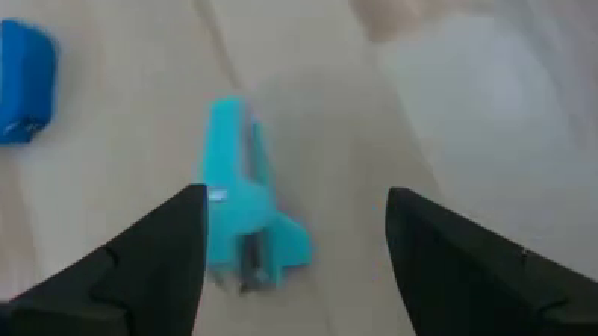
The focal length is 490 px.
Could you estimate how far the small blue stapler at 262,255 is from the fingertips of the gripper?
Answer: about 2.7 centimeters
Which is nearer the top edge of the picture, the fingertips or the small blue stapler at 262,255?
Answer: the fingertips
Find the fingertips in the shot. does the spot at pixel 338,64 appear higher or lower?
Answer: higher
